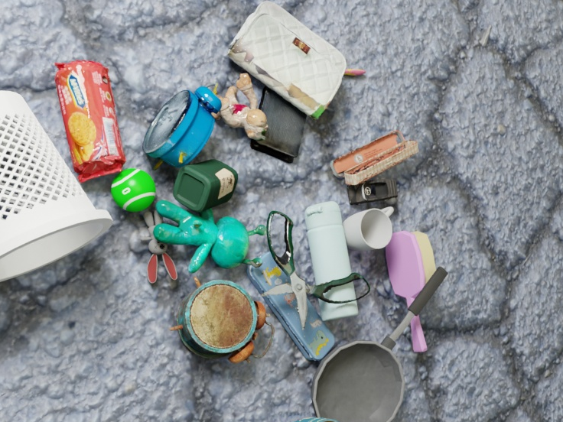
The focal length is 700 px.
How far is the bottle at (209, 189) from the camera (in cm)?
111.8
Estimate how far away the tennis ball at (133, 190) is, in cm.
105.8
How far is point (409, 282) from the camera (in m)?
1.298
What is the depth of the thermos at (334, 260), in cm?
123.1
